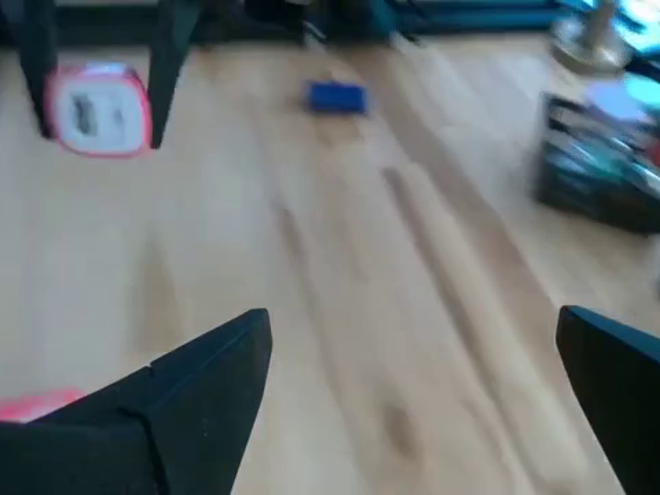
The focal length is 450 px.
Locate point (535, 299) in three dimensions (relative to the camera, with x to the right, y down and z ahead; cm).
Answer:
(16.2, 4.1, 33.4)

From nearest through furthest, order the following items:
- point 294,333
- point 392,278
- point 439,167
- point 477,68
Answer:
point 294,333
point 392,278
point 439,167
point 477,68

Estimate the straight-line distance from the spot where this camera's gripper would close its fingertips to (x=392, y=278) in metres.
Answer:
0.233

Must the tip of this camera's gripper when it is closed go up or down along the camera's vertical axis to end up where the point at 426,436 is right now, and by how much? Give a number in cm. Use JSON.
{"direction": "down", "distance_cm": 9.9}

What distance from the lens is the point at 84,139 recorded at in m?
0.168

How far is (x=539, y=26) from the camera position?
23.45 inches

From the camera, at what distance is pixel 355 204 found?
0.382 metres

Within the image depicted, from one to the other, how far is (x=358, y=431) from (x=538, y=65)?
0.510m

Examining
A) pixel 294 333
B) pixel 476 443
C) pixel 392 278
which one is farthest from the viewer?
pixel 392 278

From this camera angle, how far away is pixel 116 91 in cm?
16.7

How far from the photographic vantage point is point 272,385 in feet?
0.939

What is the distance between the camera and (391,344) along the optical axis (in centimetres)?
30.6

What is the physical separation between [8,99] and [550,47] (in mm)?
620

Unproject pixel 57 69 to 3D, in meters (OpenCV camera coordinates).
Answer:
(-0.100, -0.066, 0.175)

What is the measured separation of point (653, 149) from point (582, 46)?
29.1cm

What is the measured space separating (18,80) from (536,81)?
0.552 metres

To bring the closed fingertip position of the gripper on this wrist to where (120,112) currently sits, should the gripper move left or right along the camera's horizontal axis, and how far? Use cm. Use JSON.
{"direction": "left", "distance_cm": 9.9}

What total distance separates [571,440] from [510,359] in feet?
0.205

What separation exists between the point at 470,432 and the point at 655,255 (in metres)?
0.251

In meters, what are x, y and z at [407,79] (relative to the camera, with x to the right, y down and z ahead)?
(0.089, -0.193, 0.501)

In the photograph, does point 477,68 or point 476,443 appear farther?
point 477,68

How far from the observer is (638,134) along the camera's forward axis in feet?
1.104

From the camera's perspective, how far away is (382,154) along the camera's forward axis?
42.2 cm

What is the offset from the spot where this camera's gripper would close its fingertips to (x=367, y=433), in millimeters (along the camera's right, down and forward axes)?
(0, 96, 163)

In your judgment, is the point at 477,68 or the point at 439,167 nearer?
the point at 439,167

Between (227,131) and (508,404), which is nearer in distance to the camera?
(508,404)

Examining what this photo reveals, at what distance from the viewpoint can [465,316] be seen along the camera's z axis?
0.322 meters
